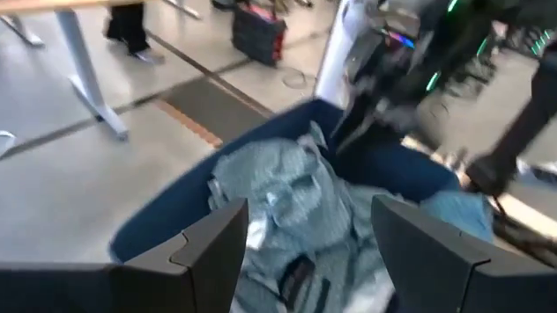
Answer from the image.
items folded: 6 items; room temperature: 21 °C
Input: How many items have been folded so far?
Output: 6 items have been folded so far.
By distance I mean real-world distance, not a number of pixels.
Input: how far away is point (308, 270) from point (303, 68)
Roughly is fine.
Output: 2.5m.
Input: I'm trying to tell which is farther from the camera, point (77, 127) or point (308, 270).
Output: Point (77, 127).
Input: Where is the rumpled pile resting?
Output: The rumpled pile is in the large open container.
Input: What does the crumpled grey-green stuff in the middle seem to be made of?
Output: Fabric.
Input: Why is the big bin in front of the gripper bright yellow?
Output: The big bin isn't yellow; it's dark blue.
